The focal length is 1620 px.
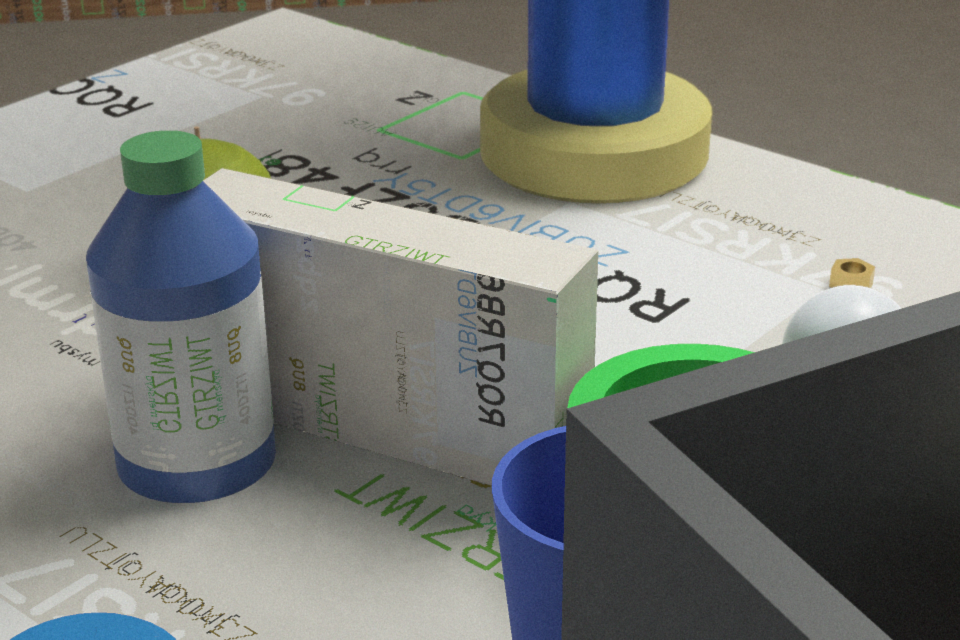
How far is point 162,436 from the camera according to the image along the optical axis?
627 millimetres

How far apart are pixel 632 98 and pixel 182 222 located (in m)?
0.349

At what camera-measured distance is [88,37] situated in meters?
3.177

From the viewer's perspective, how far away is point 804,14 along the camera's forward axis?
326.0cm

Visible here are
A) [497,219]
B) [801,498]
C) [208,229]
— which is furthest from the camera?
[497,219]

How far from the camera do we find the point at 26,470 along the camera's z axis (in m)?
0.663

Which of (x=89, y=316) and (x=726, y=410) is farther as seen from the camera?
(x=89, y=316)

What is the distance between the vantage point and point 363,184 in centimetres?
90.1

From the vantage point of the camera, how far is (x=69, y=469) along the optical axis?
0.664 m

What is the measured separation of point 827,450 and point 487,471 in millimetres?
250

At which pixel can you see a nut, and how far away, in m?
(852, 273), 0.784 m

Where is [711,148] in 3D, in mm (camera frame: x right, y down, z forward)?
(134, -99, 940)

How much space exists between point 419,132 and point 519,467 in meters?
0.491

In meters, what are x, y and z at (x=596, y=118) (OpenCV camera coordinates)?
(0.063, -0.109, 0.878)

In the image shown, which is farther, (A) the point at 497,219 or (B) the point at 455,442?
(A) the point at 497,219

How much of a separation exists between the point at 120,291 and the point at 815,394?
294 mm

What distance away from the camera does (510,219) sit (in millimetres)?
861

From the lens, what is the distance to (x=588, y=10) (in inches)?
33.40
